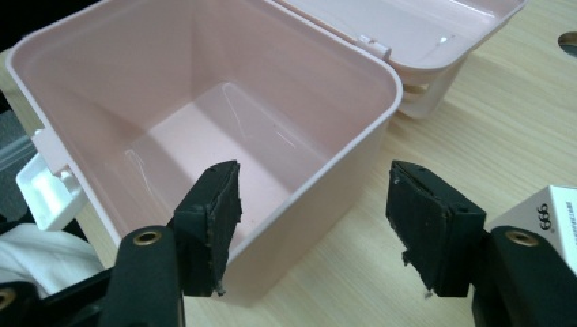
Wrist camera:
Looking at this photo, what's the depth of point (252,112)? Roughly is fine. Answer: Depth: 32 cm.
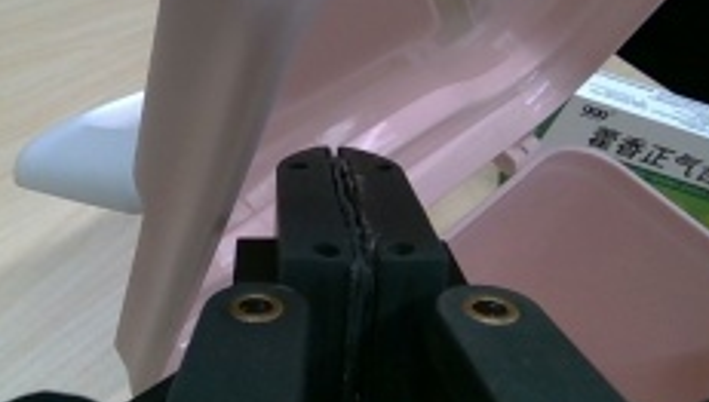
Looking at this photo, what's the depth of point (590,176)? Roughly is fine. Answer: Depth: 29 cm.
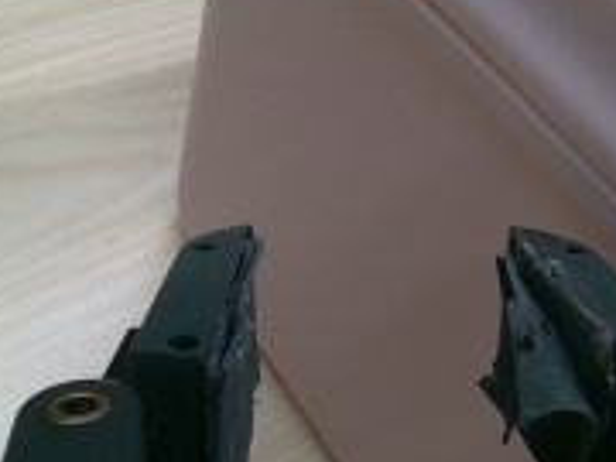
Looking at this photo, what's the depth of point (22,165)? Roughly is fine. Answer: Depth: 24 cm.
